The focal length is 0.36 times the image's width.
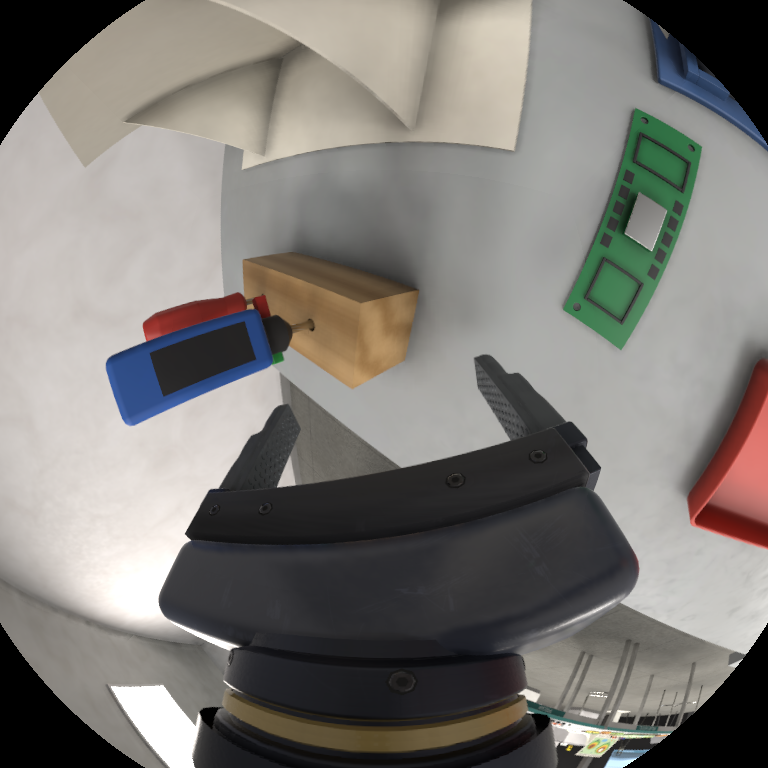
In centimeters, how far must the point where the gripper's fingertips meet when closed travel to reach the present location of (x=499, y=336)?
10.2

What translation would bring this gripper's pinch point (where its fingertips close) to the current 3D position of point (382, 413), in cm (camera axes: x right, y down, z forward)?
(0.0, 2.7, 15.4)

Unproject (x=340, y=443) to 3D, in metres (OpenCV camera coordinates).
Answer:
(-0.353, 0.483, 2.161)

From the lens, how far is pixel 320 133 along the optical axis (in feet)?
0.65

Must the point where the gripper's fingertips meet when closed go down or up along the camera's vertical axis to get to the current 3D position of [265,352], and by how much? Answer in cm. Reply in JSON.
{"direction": "up", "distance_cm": 2.7}

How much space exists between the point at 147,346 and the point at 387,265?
0.20 metres

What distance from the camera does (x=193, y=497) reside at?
1.94m

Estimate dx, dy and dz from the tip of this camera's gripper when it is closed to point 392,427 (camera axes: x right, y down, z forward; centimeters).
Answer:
(1.1, 4.3, 15.2)

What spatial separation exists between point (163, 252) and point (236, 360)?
158.5cm

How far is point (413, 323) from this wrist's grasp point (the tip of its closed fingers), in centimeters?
10.3

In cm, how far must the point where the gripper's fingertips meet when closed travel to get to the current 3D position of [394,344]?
8.3

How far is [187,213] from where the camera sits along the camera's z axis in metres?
1.01

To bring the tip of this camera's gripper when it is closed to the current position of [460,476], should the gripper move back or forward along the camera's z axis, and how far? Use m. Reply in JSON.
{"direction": "back", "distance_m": 0.097}

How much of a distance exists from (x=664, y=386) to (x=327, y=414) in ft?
6.92

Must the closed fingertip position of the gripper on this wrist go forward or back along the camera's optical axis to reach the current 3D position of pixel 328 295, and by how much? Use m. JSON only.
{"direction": "forward", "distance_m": 0.031}

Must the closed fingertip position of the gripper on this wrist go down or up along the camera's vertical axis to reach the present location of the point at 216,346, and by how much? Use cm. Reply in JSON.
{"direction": "up", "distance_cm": 2.9}

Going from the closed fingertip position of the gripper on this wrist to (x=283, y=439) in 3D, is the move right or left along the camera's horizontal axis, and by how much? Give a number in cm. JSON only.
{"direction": "left", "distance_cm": 5.3}

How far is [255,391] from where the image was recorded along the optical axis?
2082 millimetres

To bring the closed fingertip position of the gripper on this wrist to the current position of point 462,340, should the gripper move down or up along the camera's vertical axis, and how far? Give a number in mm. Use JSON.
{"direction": "up", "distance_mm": 42}

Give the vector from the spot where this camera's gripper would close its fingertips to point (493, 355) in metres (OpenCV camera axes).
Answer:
(0.086, -0.029, 0.041)
